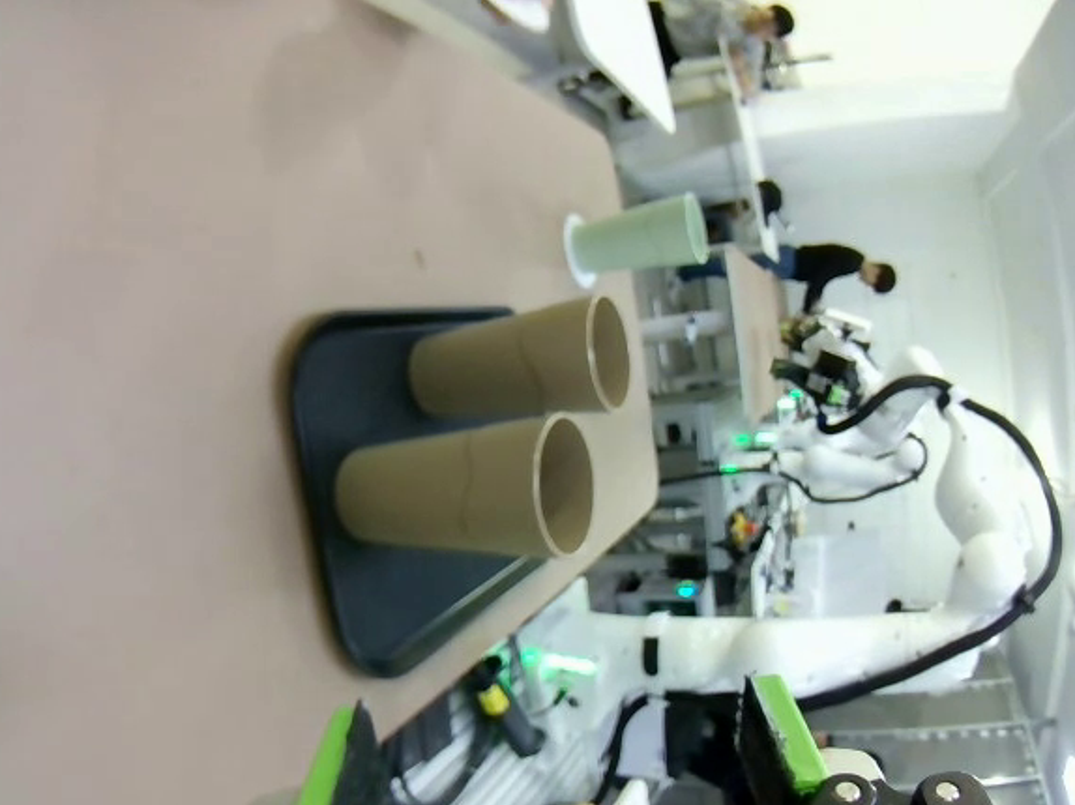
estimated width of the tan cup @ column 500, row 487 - 3 inches.
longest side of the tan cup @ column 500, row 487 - 7 inches.
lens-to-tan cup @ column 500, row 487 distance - 15 inches.
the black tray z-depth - 20 inches.
